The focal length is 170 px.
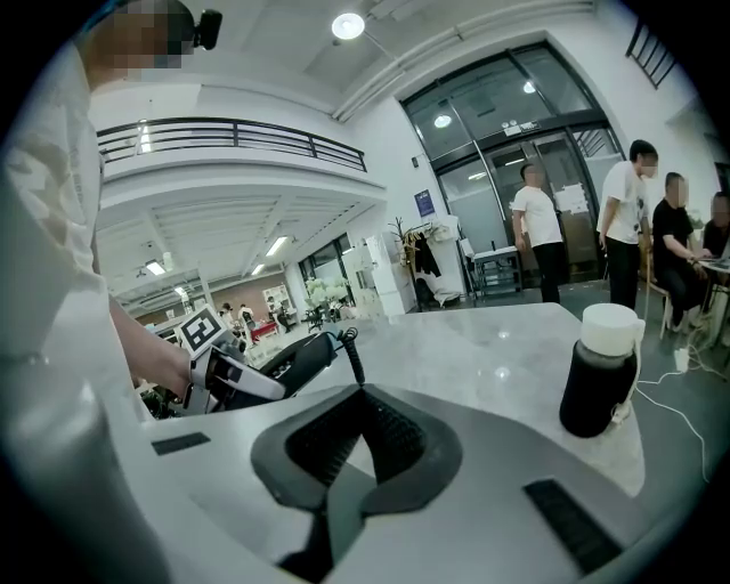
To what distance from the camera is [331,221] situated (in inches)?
152.01

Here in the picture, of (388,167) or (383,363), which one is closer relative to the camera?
(383,363)

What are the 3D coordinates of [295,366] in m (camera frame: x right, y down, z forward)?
(-0.097, 0.101, 0.224)

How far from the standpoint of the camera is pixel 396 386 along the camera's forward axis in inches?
13.82

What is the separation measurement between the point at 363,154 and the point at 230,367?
417.7cm

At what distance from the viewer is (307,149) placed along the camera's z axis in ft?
7.277

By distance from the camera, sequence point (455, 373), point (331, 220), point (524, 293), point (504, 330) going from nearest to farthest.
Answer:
point (455, 373) < point (504, 330) < point (524, 293) < point (331, 220)

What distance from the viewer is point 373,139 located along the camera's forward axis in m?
2.817

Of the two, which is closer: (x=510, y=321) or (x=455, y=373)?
(x=455, y=373)

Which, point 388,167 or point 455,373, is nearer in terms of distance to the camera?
point 455,373

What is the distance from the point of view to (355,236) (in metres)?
3.761

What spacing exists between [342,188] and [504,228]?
2707 mm

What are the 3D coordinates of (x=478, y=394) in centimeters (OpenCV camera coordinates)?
(20.1, 17.6, 24.9)

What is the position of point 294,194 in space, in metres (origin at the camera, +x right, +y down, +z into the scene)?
(-0.966, -1.386, 2.088)

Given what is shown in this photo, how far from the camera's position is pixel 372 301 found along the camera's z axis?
3.556 m

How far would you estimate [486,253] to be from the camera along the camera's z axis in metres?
2.424

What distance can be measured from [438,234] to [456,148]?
5.355 ft

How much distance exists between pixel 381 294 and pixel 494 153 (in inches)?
128.07

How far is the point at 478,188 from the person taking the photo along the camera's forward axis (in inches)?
94.05

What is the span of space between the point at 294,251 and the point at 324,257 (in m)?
0.804

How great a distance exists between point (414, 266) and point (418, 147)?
2.188 m

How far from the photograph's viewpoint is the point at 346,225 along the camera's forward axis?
378.5cm

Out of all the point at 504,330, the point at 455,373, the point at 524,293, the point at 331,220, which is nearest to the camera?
the point at 455,373
